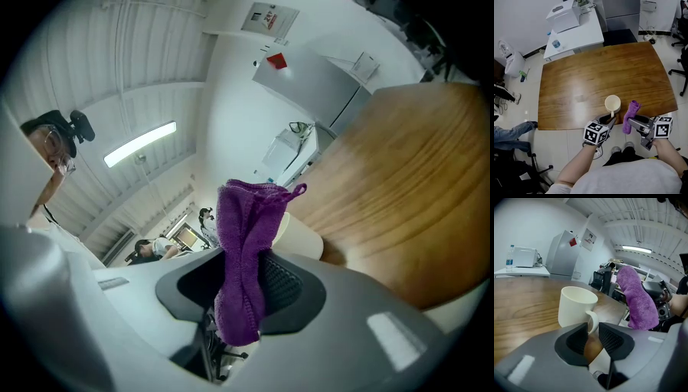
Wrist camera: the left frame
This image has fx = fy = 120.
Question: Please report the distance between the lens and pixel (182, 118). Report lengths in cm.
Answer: approximately 203.1 cm

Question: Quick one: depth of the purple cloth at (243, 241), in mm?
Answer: approximately 93 mm

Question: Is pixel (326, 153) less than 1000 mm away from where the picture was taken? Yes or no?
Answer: yes

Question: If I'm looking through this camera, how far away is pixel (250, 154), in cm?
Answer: approximately 225.2 cm

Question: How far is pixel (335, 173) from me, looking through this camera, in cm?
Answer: approximately 30.4 cm

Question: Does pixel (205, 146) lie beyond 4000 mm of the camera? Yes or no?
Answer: no

